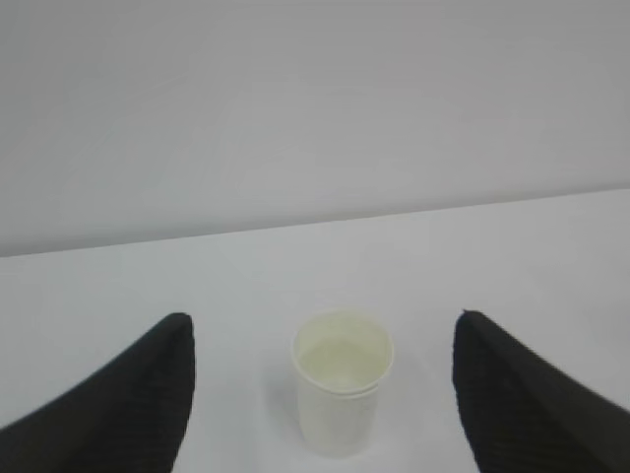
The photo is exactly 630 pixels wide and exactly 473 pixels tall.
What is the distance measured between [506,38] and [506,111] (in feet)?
0.314

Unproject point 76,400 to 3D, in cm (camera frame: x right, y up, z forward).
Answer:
(-3.8, -2.9, 7.9)

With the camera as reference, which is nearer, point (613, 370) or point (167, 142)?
point (613, 370)

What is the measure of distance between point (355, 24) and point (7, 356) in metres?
0.452

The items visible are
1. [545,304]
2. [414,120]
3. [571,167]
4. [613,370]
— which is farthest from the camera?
[571,167]

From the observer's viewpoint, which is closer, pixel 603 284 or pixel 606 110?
pixel 603 284

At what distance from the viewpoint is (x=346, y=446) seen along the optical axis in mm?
347

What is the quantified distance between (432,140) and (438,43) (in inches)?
4.80

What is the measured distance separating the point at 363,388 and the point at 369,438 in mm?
79

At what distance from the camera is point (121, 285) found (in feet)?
1.670

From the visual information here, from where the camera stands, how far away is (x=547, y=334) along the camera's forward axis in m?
0.467

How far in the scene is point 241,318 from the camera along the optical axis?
472mm

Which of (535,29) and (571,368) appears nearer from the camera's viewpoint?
(571,368)

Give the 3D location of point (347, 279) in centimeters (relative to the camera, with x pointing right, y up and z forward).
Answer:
(3.6, -6.4, 52.9)

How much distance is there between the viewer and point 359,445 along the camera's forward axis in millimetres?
353

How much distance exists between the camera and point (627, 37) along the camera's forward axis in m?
0.589

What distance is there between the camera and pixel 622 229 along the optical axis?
2.086ft

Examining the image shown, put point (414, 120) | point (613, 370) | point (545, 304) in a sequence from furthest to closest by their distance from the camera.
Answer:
point (414, 120), point (545, 304), point (613, 370)

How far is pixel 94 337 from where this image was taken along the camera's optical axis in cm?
44.5

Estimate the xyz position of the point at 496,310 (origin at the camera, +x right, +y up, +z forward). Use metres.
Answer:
(0.184, -0.091, 0.493)

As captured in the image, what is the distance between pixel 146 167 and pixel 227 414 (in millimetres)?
294

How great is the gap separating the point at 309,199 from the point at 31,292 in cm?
32.5

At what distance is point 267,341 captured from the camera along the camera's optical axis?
44.8cm
